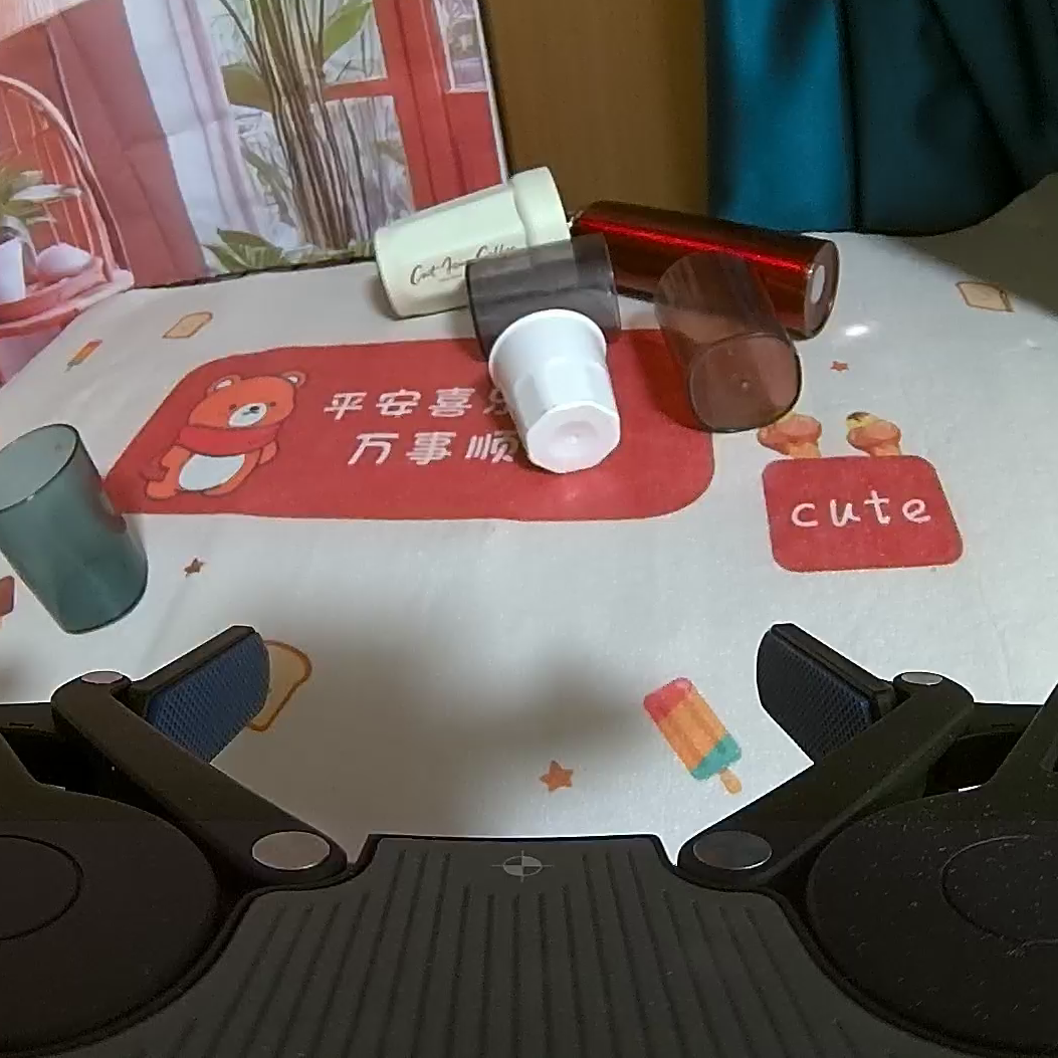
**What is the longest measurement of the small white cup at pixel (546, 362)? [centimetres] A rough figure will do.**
9 centimeters

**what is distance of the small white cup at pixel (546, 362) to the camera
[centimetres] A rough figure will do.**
37 centimeters

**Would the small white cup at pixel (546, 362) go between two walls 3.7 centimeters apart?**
no

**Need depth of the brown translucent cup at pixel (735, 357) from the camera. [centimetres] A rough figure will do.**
36 centimeters

